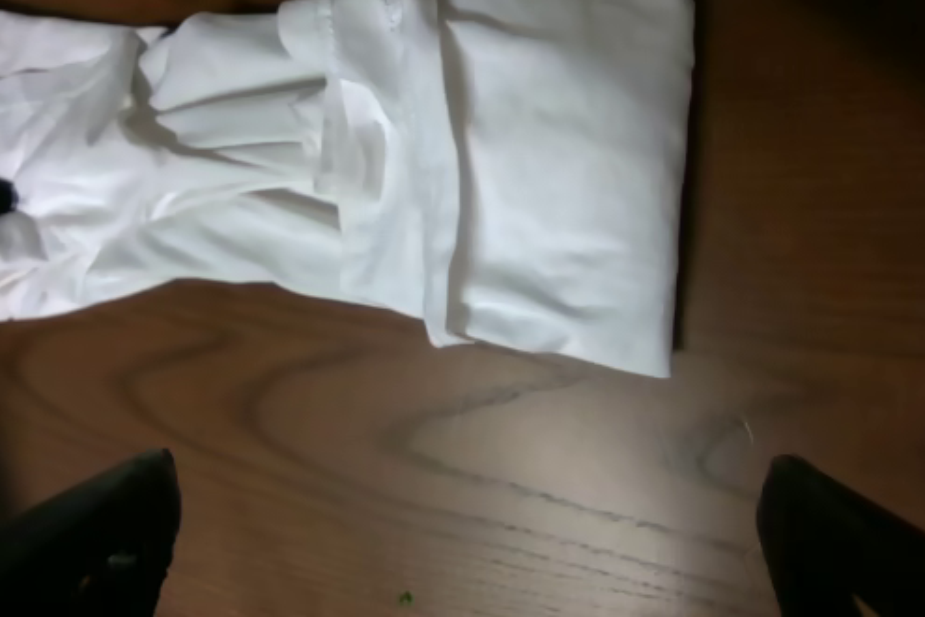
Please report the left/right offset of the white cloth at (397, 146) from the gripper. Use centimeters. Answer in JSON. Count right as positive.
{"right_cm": -3.2}

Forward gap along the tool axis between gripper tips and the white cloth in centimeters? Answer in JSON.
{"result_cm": 18.4}

